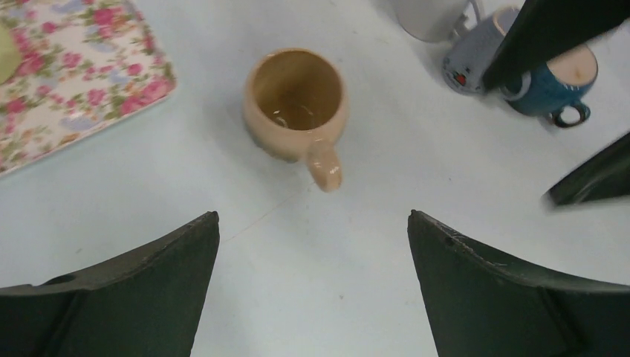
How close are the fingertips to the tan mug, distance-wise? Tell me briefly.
Estimated at 232 mm.
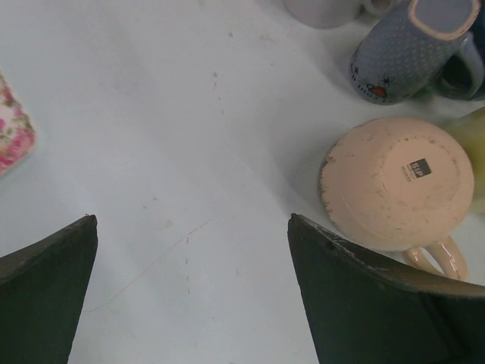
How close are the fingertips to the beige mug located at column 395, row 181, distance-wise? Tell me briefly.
Estimated at 147 mm.
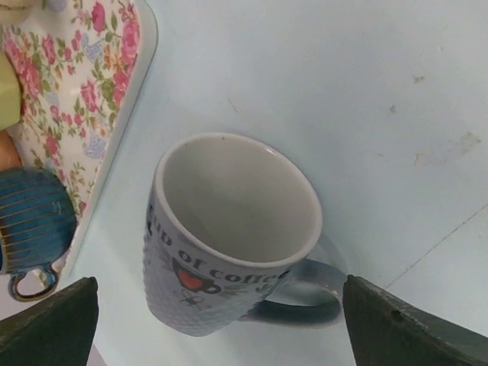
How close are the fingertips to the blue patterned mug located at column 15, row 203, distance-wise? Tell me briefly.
Estimated at 222 mm.
